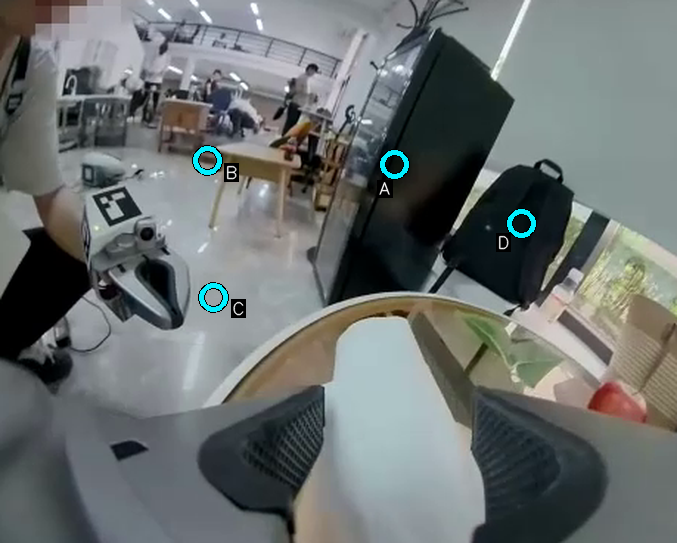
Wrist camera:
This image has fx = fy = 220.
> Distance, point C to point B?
2865 mm
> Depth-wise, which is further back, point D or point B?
point B
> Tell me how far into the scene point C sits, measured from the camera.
836 mm
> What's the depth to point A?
630 mm
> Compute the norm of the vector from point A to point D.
453 mm
